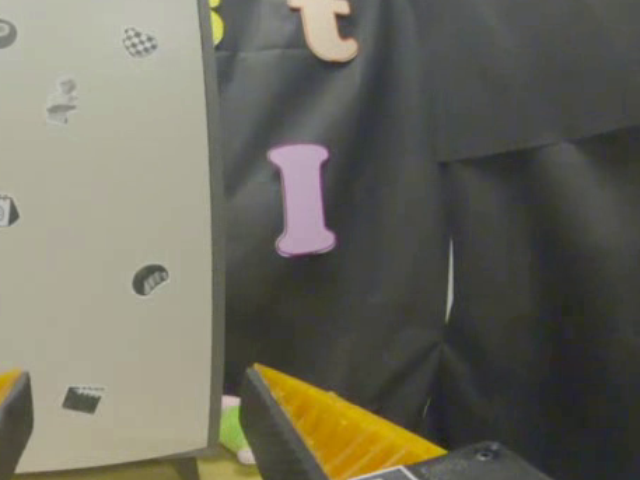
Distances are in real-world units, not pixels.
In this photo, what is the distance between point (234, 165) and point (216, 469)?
0.790 metres

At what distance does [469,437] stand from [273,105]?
1163 mm

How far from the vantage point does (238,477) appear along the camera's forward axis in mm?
640

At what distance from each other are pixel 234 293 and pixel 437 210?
615mm

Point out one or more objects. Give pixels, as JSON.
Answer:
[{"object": "tall pale shoe cabinet", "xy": [72, 207]}]

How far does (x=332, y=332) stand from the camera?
124.1 centimetres

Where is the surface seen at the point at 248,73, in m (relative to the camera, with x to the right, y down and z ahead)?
(-0.159, -0.488, 1.107)

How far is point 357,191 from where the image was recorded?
1235 millimetres

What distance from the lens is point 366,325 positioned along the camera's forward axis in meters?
1.267

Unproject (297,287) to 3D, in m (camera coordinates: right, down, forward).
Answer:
(-0.055, 0.140, 1.196)

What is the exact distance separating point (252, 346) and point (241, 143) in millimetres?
597

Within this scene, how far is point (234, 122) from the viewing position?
1099 millimetres

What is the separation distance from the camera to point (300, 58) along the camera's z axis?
1.147 meters

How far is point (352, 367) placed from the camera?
1271 millimetres

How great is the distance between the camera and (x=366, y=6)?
120.5cm
